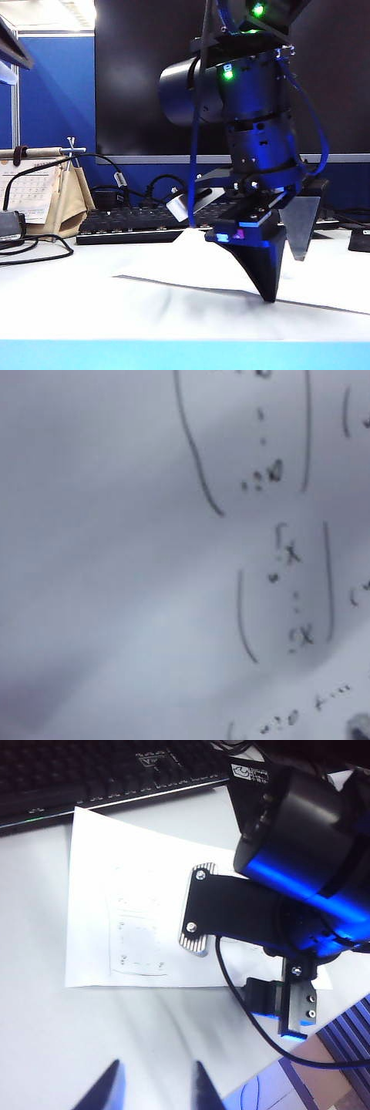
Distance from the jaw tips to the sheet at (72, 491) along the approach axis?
1.0 cm
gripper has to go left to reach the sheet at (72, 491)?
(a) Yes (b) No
(a) Yes
